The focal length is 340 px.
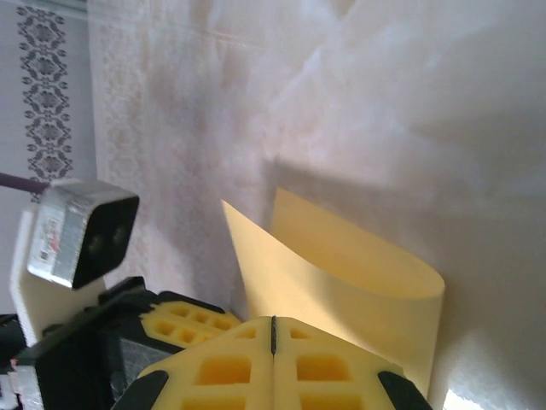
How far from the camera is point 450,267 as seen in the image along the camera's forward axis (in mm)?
91

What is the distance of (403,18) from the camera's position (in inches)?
3.82

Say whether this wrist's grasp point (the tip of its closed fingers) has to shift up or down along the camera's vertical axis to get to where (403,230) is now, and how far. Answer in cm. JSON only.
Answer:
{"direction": "up", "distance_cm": 2.9}

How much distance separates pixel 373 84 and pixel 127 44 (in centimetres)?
35.3

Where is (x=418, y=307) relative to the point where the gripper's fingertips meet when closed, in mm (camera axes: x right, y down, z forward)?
(41, -7, 1)

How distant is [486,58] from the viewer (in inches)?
3.15

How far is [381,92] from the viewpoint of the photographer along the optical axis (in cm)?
10.5

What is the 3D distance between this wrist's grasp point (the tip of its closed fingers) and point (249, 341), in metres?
0.019

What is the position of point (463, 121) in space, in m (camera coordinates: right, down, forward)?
(0.049, -0.022, 0.085)

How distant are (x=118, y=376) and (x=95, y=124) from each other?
1.772ft

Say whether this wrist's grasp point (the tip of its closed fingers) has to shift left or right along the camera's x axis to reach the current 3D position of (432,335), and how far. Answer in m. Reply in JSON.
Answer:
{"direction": "right", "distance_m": 0.044}

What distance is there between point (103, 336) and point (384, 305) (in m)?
0.125

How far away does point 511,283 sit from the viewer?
79mm

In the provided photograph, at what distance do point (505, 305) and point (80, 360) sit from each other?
0.532 ft

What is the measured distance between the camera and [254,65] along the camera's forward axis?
16.2 centimetres

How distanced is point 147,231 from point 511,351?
1.072ft

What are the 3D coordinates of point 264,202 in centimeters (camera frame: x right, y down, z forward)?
(-0.4, -0.3, 16.4)

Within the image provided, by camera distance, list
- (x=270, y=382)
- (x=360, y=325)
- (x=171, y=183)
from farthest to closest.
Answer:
(x=171, y=183)
(x=360, y=325)
(x=270, y=382)

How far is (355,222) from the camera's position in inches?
4.62

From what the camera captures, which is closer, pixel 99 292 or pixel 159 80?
pixel 99 292

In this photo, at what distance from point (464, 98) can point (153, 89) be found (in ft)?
0.899

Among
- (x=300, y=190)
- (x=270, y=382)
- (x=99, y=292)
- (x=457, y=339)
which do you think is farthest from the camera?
(x=99, y=292)

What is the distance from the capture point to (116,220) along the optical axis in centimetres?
16.0

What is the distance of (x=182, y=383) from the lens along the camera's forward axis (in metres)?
0.060

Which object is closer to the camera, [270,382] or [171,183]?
[270,382]

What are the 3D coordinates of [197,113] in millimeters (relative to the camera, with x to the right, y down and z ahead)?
(-50, -63, 222)

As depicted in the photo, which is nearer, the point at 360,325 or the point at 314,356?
the point at 314,356
